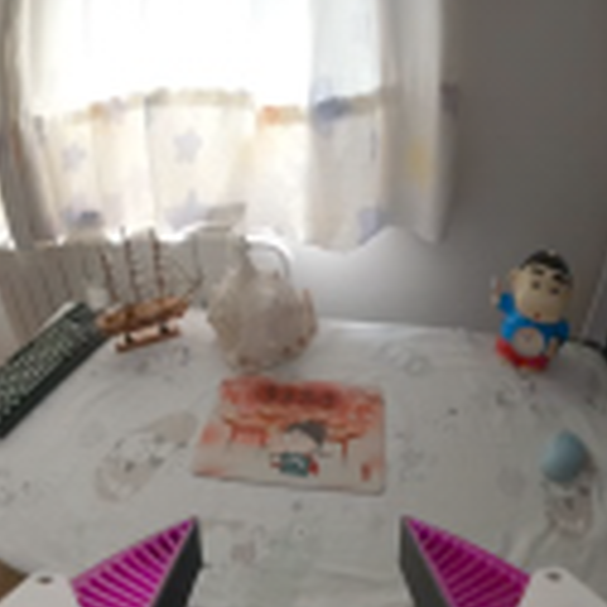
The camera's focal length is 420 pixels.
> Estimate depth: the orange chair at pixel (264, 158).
No orange chair in view, so I can't say.
> Let me check the distance from point (161, 556) to the black keyboard at pixel (36, 368).
It's about 67.5 cm.
